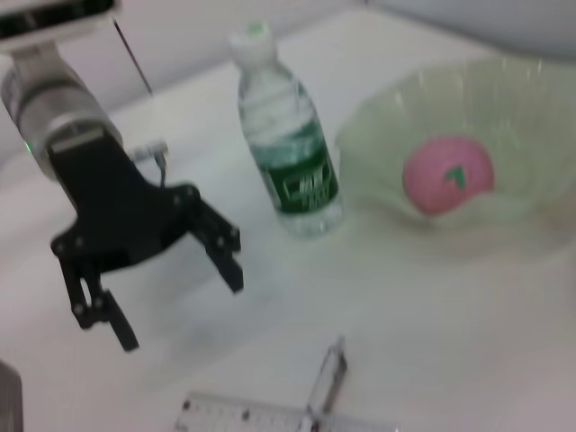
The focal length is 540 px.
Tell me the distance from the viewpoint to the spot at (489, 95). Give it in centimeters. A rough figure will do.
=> 50 centimeters.
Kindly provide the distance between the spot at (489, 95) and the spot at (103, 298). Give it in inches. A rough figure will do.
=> 15 inches.
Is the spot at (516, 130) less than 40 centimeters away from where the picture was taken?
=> Nope.
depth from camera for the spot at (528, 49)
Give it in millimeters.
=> 607 millimeters.
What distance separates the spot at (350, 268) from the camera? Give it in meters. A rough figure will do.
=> 0.42 meters.
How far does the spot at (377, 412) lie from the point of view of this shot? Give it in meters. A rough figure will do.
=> 0.33 meters.
